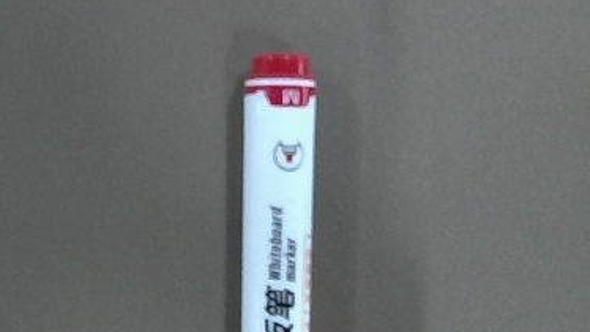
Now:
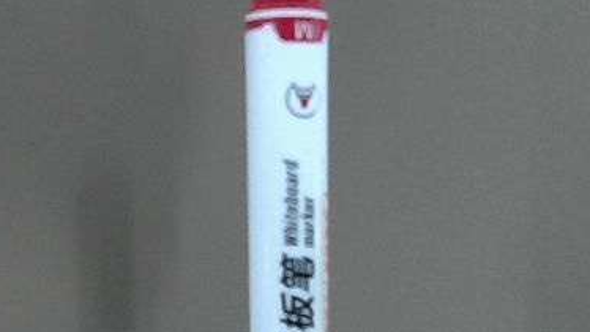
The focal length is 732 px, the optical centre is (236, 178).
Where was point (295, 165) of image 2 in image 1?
moved
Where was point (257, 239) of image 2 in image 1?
moved
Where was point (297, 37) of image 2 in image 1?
moved
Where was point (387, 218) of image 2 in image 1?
[279, 9]
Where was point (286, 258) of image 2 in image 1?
moved
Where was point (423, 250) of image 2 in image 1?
[334, 50]
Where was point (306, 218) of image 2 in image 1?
moved
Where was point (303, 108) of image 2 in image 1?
moved
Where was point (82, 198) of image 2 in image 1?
out of view
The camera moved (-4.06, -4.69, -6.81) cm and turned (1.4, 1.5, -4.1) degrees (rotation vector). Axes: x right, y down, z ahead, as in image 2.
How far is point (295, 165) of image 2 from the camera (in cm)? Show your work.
In image 1: it moved, so can't triangulate
Estimated depth ≈ 12.9 cm
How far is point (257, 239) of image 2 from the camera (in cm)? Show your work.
In image 1: it moved, so can't triangulate
Estimated depth ≈ 13.2 cm
